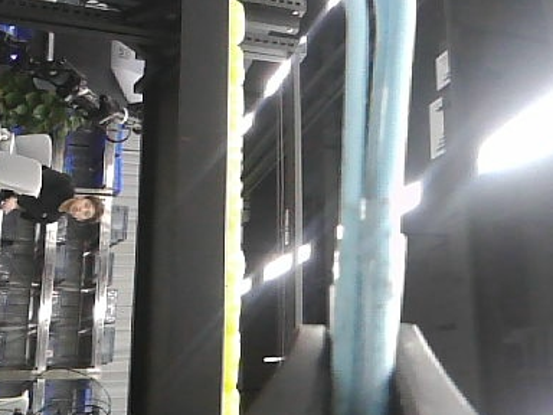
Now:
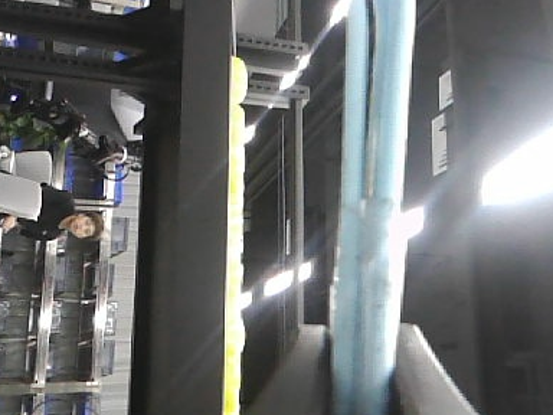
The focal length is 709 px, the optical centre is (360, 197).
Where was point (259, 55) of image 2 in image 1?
[258, 10]
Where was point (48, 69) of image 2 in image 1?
[49, 19]
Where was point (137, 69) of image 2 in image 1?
[138, 19]
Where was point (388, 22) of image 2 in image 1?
moved
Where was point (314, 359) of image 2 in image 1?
on the gripper
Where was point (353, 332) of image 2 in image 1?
moved
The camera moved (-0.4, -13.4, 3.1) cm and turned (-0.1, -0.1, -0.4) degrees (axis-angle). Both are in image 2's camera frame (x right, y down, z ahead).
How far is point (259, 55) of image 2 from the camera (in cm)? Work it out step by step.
Match in image 1: (258, 10)
Lens distortion: small
With the camera's turn undone = (258, 10) rotated by (0.1, 0.1, 0.4) degrees = (261, 8)
Shift in y = 8 - 55 = -47 px
Pixels from centre = 8 - 197 = -189 px
Depth = (focal length * move down - pixels from centre * move ahead) / shift = (709 * (-13.4) - (-189) * 3.1) / (-47) = (-9500.6 - (-585.9)) / (-47) = -8914.7 / (-47) = 189.7 cm
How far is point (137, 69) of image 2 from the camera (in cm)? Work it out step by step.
Match in image 1: (138, 19)
Lens distortion: small
With the camera's turn undone = (138, 19) rotated by (0.1, 0.1, 0.4) degrees = (141, 16)
Shift in y = 16 - 69 = -53 px
Pixels from centre = 16 - 197 = -181 px
Depth = (focal length * move down - pixels from centre * move ahead) / shift = (709 * (-13.4) - (-181) * 3.1) / (-53) = (-9500.6 - (-561.1)) / (-53) = -8939.5 / (-53) = 168.7 cm
